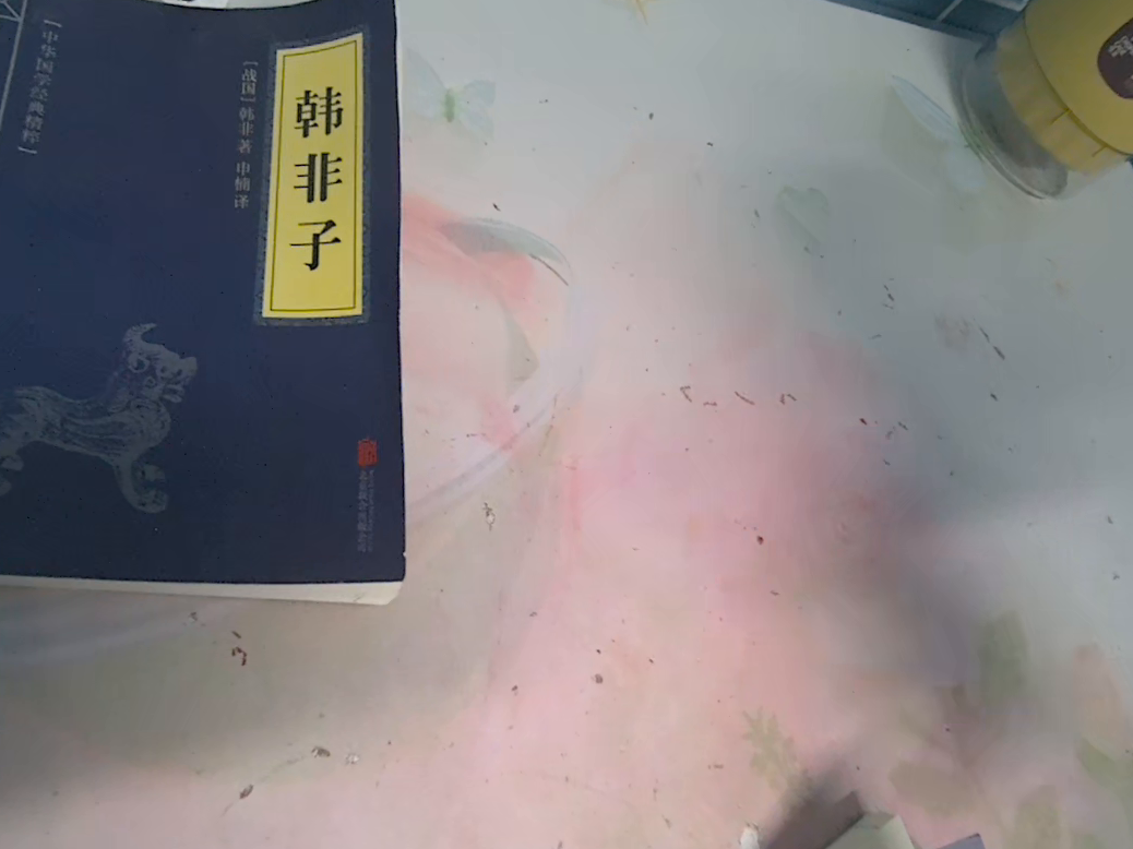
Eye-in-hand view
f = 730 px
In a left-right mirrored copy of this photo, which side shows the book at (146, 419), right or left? Right.
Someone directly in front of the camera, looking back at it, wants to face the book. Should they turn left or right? Right.
